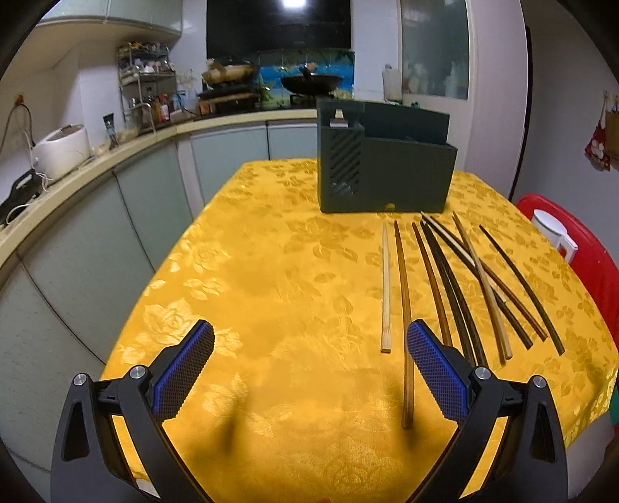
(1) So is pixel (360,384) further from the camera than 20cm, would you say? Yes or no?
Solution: No
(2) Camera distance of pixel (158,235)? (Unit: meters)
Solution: About 0.837m
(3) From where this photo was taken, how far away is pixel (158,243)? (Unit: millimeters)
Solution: About 837mm
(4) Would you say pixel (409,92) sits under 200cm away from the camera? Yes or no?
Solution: Yes
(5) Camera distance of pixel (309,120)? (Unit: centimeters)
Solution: About 88.4cm
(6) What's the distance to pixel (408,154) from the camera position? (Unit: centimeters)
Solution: About 28.9cm
